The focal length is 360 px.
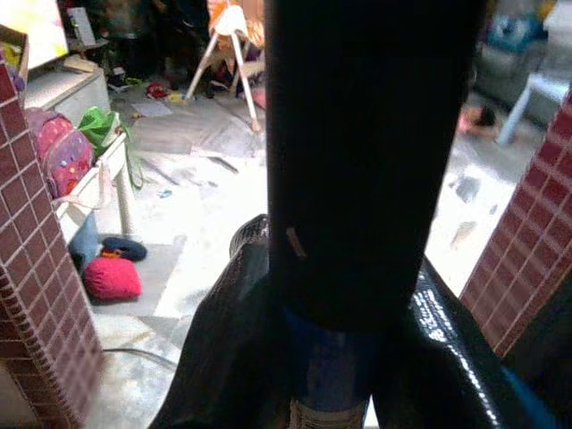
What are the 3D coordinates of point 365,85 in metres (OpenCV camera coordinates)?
(0.014, -0.022, 0.063)

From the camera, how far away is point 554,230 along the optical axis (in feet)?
1.978

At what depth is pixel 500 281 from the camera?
0.721m

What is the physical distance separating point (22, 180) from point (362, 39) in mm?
627

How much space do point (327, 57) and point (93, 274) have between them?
1.091 meters

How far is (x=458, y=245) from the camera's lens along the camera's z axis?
46.16 inches

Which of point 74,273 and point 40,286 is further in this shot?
point 74,273

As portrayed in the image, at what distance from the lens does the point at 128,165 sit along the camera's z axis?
1.093 m

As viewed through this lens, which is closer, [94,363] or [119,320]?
[94,363]

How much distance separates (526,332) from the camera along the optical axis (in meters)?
0.660

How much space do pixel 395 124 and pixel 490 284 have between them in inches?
31.94

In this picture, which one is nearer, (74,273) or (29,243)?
(29,243)

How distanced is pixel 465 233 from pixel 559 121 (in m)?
0.622

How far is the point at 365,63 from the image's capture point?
0.062m

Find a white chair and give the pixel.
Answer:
[230, 21]

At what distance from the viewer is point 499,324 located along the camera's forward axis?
718 millimetres

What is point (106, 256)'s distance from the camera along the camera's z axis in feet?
3.605

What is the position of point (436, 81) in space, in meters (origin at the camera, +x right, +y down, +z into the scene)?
(0.026, -0.022, 0.064)
